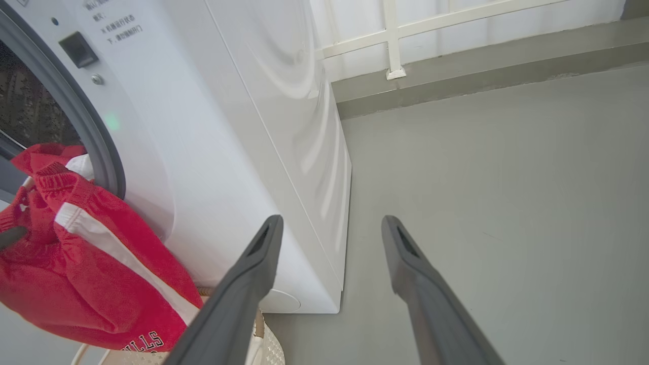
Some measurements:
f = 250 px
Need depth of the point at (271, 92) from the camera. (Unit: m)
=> 0.269 m.
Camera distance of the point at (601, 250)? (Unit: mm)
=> 404 mm.
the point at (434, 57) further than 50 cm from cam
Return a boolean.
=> True
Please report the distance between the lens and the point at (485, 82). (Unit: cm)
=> 85.2 cm.
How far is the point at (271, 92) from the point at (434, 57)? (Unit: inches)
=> 43.0 in.
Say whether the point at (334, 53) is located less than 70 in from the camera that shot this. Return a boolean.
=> True
